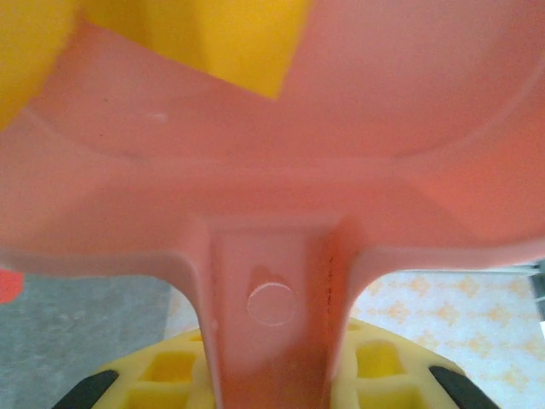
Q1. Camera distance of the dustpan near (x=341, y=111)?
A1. 7.6 cm.

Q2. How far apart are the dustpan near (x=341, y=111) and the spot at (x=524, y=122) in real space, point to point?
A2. 3.8 cm.

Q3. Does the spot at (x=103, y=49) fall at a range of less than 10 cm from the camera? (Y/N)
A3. Y.

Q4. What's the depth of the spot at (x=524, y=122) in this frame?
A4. 7.0 cm.

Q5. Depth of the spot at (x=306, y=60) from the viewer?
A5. 7.4 cm.

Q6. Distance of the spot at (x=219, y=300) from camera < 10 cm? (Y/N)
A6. Y.

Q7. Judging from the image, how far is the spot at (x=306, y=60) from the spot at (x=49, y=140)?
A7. 6.0 cm.

